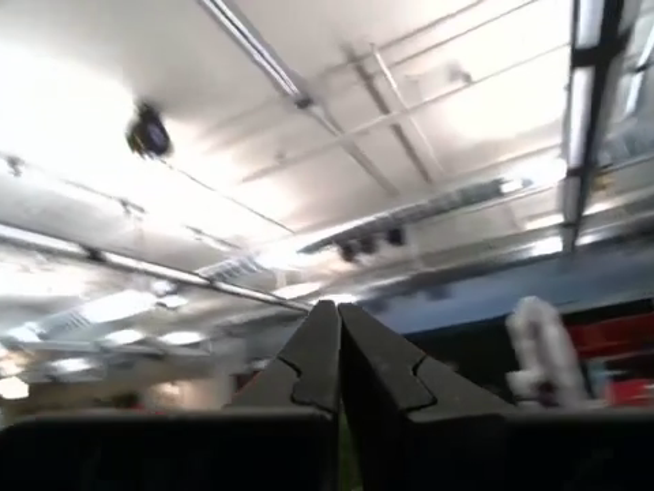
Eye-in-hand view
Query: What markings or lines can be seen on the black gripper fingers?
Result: The black fingers have angled ridges or seams across them.
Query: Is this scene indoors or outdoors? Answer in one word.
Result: Indoors
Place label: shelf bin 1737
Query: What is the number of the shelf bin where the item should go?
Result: Bin 1737
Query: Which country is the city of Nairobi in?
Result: Kenya
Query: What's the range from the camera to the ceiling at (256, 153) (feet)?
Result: 10.6 feet.
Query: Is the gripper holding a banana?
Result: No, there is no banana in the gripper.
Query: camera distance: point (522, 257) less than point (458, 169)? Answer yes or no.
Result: No.
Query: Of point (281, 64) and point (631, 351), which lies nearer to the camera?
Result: Point (281, 64).
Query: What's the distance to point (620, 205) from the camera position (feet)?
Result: 15.5 feet.
